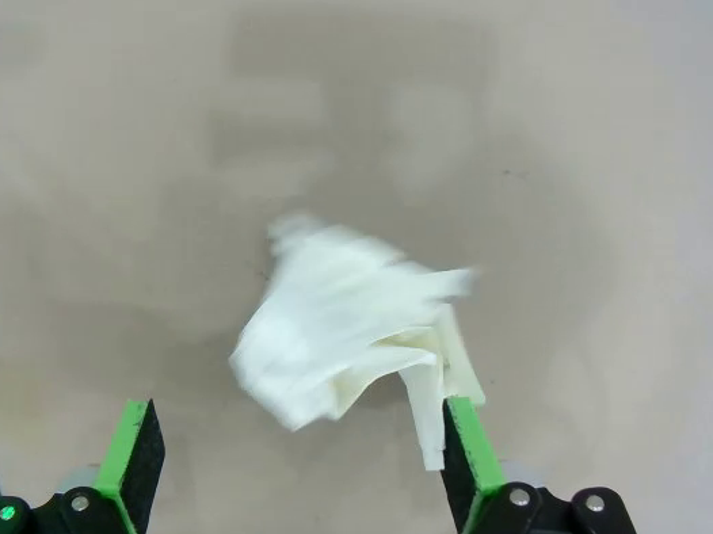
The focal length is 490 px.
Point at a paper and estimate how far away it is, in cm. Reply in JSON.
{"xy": [350, 315], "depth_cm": 14.5}
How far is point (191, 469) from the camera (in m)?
0.179
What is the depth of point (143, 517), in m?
0.102
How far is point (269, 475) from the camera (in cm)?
17.6
